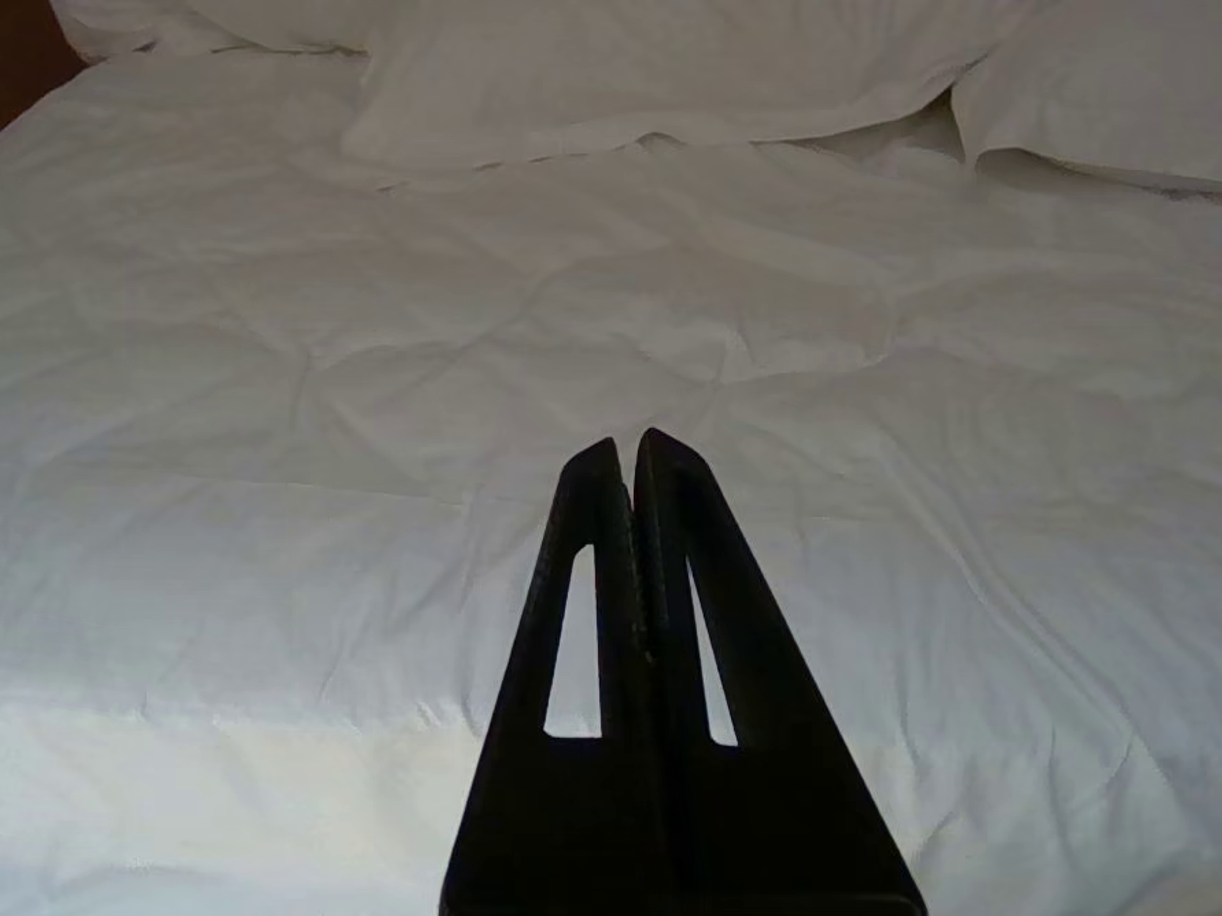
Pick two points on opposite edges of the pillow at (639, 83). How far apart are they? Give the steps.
Physical size ≈ 59.2 cm
Endpoints: (366, 83), (951, 83)
Size in pixels = 951 - 366 = 585 px
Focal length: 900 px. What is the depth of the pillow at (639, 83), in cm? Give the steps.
Distance = focal length × physical size / size in pixels = 900 × 59.2 / 585 = 91.1 cm
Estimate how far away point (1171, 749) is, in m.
0.46
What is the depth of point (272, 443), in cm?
60.8
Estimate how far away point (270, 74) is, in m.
1.10
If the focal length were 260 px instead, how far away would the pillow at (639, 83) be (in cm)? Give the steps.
Distance = focal length × physical size / size in pixels = 260 × 59.2 / 585 = 26.3 cm
